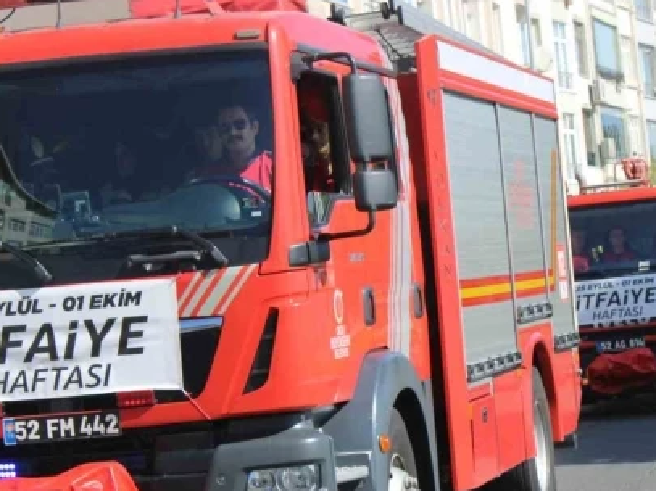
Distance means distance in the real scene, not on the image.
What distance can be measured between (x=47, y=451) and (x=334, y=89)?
2015 mm

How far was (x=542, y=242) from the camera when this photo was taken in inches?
493

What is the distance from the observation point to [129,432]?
7973mm

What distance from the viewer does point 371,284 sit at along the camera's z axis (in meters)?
8.87

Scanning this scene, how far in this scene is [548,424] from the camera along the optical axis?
40.6 ft

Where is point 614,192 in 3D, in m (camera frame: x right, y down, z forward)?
(3.12, -0.58, 20.99)

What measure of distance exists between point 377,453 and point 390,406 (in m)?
0.35

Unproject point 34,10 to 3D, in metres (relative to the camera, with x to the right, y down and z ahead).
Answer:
(-3.84, -3.08, 25.60)

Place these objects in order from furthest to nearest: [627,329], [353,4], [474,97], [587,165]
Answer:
[587,165] > [353,4] > [627,329] > [474,97]

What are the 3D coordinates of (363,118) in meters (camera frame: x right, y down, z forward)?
(0.15, -0.54, 8.14)

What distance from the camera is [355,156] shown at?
819 centimetres

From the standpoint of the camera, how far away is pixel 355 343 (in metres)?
8.52

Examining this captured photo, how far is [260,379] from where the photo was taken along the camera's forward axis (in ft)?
25.8

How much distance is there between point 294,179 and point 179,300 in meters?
0.69

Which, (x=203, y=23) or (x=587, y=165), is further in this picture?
(x=587, y=165)

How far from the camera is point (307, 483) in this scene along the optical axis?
25.8ft

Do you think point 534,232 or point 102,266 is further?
point 534,232

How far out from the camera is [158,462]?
26.0 feet

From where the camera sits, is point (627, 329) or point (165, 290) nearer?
point (165, 290)

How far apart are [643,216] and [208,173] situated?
43.7ft

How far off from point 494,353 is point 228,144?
10.5ft

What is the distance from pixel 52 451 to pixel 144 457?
1.26ft

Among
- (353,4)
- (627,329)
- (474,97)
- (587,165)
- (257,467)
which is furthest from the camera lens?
(587,165)
